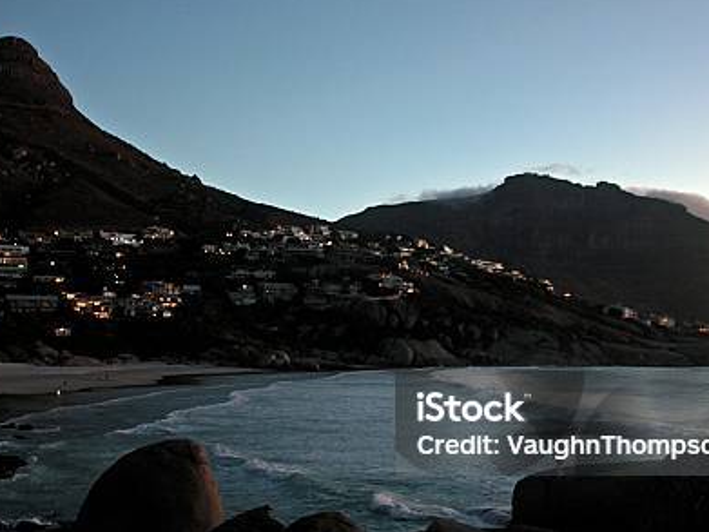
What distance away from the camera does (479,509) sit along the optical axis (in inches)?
886

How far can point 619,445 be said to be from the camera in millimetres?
34228

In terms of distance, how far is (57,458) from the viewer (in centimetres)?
2853

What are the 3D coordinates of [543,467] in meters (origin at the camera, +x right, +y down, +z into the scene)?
(6.79, 7.30, 29.68)

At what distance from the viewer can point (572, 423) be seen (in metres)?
45.7

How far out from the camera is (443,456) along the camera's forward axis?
1301 inches

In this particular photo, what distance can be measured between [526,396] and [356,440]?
3183 cm

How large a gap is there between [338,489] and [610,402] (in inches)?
1716

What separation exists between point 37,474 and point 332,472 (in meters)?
9.81

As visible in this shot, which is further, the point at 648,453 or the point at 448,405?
the point at 448,405

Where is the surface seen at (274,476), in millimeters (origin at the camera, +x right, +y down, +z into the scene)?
(-2636, 6963, 26501)

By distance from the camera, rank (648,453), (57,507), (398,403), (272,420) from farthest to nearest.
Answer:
(398,403)
(272,420)
(648,453)
(57,507)

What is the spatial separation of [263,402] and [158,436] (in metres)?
19.1

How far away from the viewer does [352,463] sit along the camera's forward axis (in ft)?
98.5

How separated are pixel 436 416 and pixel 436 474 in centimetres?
2417

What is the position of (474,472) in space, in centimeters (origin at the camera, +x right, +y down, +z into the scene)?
(415, 722, 2841)

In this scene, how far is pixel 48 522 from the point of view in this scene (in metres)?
19.5

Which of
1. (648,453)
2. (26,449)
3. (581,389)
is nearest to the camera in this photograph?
(648,453)

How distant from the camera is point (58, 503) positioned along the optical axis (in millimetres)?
21618

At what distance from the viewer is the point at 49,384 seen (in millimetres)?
59603

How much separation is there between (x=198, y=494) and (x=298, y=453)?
1653 cm

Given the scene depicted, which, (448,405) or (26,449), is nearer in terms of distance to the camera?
(26,449)

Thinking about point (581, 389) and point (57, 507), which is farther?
point (581, 389)
